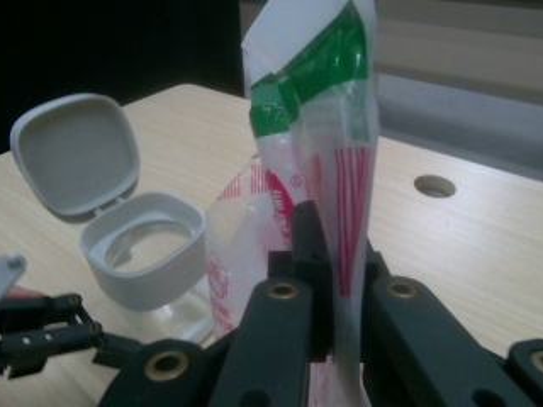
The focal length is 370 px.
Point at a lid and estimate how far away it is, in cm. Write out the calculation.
Pixel: (73, 148)
Opposite edges: (53, 101), (101, 206)
Size in pixels = sqrt((101 - 53)**2 + (206 - 101)**2) = 115 px
True size ~ 7.7 cm
Depth = focal length * true size / size in pixels = 370 * 7.7 / 115 = 24.8 cm
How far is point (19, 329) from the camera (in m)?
0.201
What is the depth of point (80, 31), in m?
1.077
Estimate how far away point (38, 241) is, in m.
0.388
